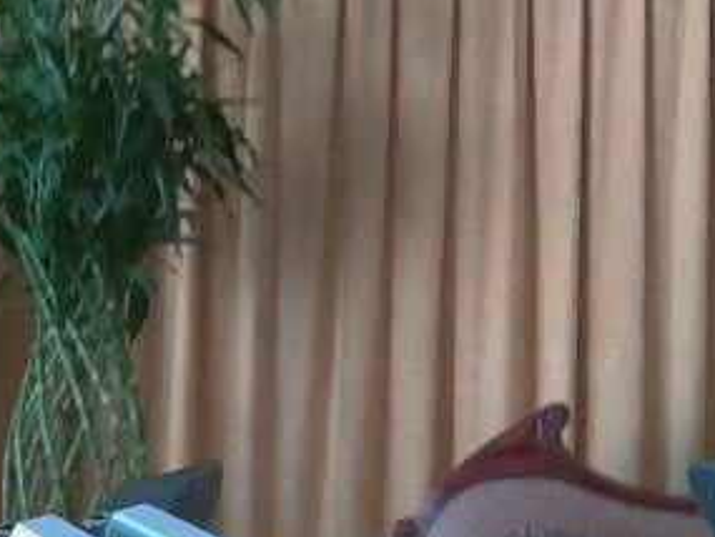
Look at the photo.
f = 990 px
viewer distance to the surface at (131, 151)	2.09 meters
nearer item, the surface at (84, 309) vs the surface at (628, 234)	the surface at (84, 309)
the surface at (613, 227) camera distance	2.63 meters
